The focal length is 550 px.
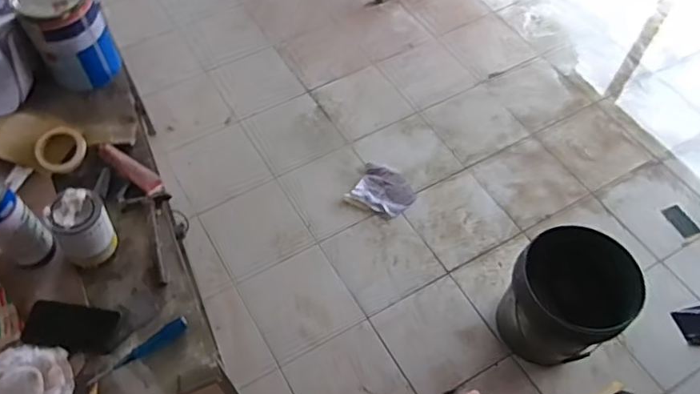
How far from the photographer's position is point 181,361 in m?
0.941

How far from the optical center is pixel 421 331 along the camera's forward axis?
1.615 meters

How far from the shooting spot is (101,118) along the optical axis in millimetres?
1235

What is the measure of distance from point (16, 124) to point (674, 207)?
1.975 m

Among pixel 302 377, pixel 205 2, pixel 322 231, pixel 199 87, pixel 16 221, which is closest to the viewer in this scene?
pixel 16 221

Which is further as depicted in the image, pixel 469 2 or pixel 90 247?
pixel 469 2

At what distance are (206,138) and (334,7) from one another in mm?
893

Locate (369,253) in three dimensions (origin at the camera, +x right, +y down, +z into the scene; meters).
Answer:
(0.059, 0.182, 1.750)

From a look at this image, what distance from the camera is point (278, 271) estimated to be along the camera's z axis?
1702 millimetres

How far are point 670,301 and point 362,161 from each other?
1071 mm

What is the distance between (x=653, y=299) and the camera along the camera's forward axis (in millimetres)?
1736

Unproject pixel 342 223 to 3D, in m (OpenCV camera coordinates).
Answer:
(-0.029, 0.089, 1.797)

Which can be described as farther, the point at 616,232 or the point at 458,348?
the point at 616,232

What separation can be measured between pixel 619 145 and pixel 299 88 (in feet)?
3.950

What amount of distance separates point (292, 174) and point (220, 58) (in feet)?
2.264

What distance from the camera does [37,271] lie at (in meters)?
1.007

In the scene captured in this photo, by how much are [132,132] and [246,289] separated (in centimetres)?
64.4

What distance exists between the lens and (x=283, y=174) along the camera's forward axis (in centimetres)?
188.8

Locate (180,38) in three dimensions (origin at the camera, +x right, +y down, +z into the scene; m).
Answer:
(-0.715, -0.661, 2.302)

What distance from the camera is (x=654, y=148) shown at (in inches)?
80.23

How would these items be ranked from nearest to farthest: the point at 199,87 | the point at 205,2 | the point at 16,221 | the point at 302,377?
the point at 16,221 < the point at 302,377 < the point at 199,87 < the point at 205,2

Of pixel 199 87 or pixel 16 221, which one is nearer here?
pixel 16 221

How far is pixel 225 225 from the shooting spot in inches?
70.37
